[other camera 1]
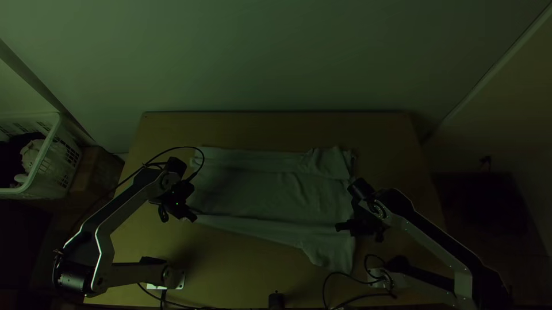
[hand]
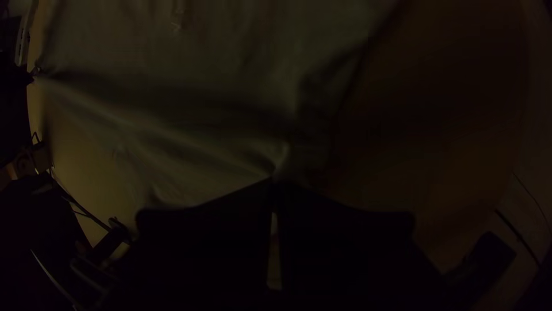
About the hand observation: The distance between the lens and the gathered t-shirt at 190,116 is 0.126 m.
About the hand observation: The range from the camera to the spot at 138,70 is 0.143 m.
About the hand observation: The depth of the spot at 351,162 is 0.145 m.
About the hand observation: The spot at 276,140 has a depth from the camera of 0.123 m.
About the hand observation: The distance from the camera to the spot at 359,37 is 0.118 m.
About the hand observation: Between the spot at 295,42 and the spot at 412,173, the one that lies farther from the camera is the spot at 412,173.
